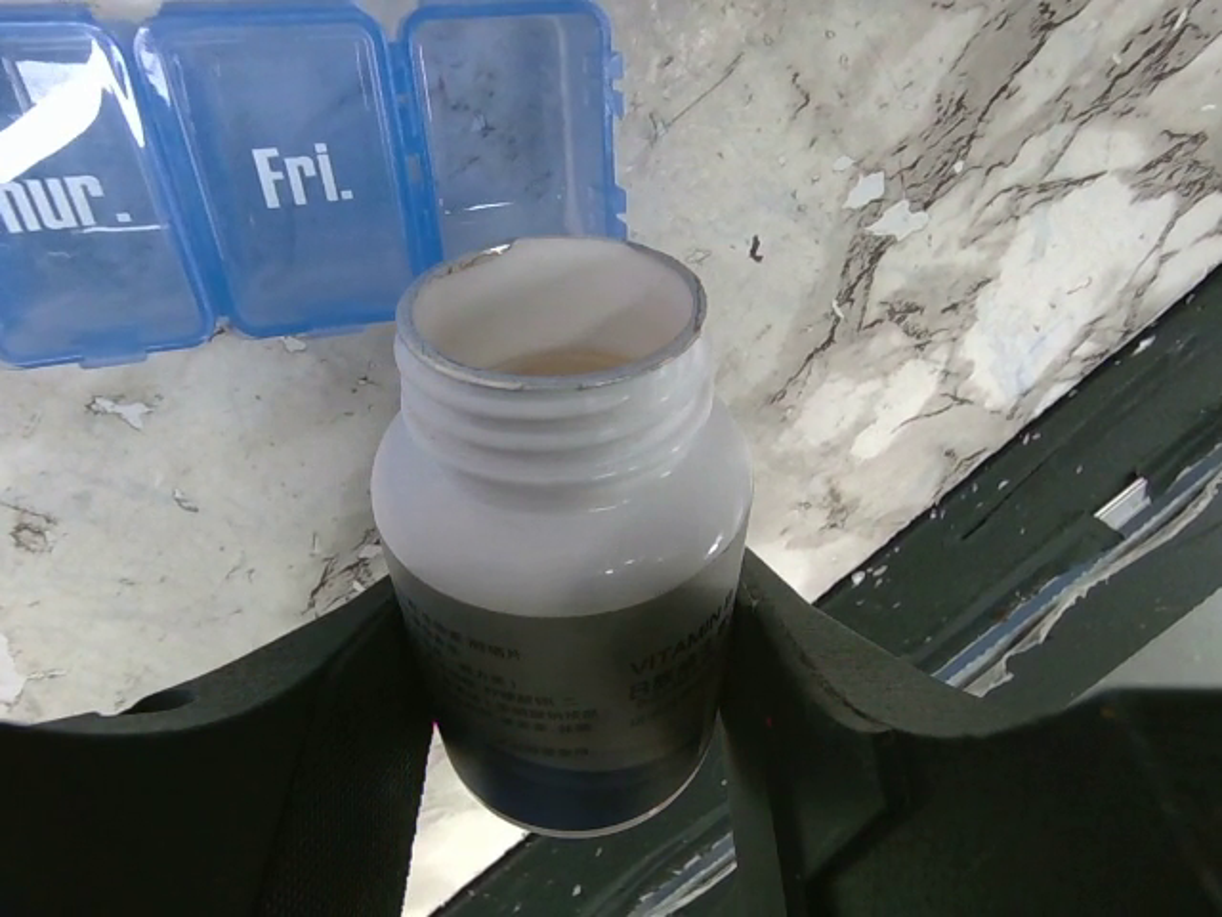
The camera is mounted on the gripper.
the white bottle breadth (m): 0.046
